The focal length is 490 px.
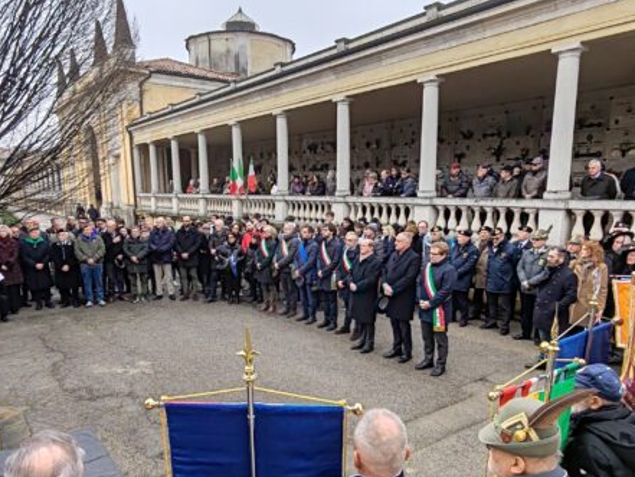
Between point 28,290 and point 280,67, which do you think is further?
point 280,67

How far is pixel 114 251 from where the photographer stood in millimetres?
11519

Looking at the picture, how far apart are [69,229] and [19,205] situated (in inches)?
71.3

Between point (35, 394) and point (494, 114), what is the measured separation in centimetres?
1466

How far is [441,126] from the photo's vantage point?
17501 millimetres

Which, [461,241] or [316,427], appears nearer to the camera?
[316,427]

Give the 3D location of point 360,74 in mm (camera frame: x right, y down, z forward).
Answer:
(1174, -4478, 13733)

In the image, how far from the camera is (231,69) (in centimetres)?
3760

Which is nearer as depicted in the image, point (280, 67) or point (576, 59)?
point (576, 59)

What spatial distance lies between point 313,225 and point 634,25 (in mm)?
6767

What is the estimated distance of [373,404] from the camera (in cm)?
579

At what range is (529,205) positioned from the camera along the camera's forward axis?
379 inches

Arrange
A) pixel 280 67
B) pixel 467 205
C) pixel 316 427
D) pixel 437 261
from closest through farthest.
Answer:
pixel 316 427 → pixel 437 261 → pixel 467 205 → pixel 280 67

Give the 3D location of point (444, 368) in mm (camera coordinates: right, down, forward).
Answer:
(1778, 1833, 6790)

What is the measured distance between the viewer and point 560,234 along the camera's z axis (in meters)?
9.19

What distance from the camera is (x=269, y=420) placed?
215 cm

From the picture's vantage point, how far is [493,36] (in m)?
10.5

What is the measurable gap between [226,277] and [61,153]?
4.41 metres

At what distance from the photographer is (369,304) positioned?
7.80 meters

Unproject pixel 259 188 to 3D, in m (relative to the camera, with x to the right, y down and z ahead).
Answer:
(-2.83, -2.42, 23.91)

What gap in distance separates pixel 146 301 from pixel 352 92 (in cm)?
797

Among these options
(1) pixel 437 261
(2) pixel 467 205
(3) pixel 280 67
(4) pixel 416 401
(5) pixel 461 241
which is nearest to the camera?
(4) pixel 416 401

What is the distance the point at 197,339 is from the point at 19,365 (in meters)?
2.77
